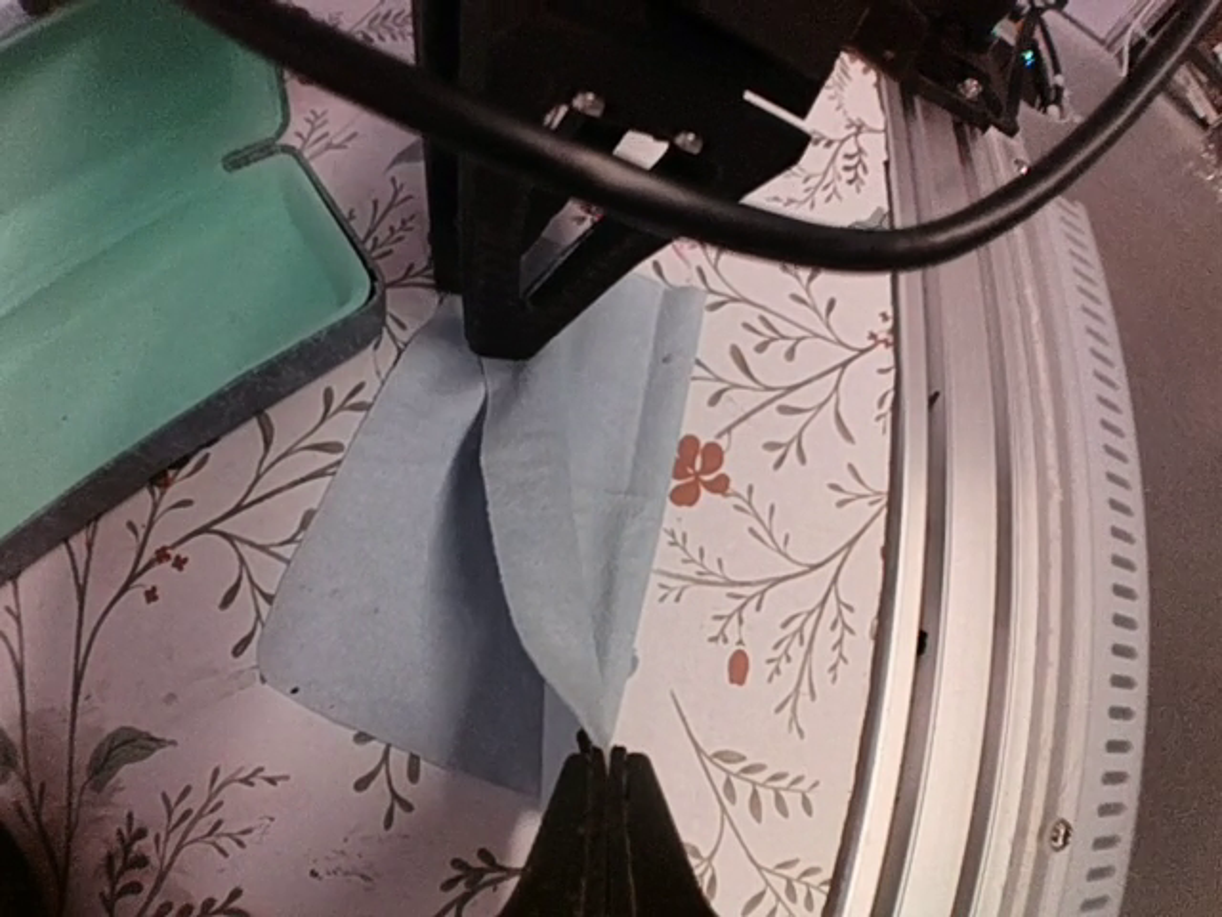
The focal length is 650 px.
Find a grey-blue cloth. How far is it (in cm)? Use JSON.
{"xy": [464, 583], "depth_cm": 13.8}
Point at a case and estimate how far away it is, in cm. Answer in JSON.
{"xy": [188, 277], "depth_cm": 14.6}
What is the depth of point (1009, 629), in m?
0.164
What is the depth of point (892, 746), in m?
0.145
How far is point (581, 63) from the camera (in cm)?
8.5
